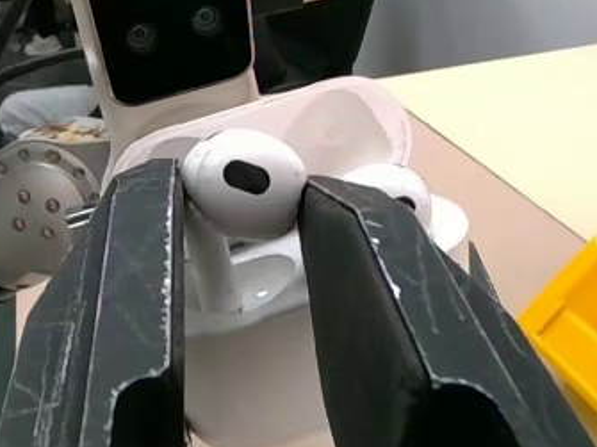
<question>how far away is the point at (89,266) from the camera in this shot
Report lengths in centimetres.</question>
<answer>6.7</answer>
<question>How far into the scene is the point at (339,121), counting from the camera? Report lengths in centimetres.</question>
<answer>16.2</answer>
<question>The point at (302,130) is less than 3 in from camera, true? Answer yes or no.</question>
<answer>no</answer>
